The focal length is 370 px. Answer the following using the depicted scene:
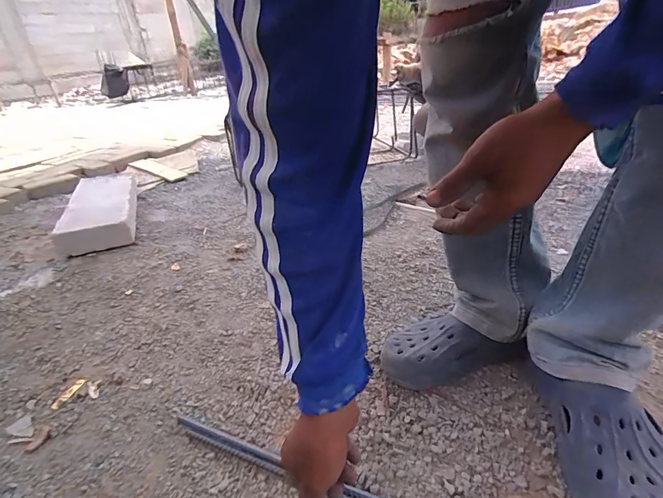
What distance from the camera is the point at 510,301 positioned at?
0.53 metres

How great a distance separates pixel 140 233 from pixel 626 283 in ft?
3.87

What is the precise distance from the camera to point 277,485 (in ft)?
1.46

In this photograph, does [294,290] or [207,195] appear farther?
[207,195]

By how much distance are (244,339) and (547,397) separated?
0.48 m

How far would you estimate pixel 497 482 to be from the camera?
0.43 metres

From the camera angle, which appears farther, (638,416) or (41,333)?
(41,333)

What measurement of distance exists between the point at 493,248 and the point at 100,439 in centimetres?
61.3

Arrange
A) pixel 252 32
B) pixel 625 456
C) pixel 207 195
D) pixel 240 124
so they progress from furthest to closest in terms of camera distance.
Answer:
pixel 207 195 > pixel 625 456 > pixel 240 124 > pixel 252 32

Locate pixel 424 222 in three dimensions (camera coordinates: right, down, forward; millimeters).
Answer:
(250, -70, 1025)

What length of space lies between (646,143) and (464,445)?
383mm

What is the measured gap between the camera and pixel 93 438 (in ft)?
1.69

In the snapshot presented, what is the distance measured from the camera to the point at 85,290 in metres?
0.88

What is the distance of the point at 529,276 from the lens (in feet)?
1.72

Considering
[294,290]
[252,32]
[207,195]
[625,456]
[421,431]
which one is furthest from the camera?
[207,195]

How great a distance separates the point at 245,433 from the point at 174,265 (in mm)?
578

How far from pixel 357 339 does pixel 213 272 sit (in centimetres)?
65.2

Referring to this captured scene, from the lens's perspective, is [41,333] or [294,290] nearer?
[294,290]

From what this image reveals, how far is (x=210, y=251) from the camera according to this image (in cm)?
102.4

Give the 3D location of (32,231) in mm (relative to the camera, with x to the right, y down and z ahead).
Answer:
(-995, -56, 1201)

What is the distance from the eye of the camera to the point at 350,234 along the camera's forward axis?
303mm

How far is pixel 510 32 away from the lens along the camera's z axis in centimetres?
39.6

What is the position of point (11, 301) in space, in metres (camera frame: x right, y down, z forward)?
(-0.748, 0.123, 0.839)
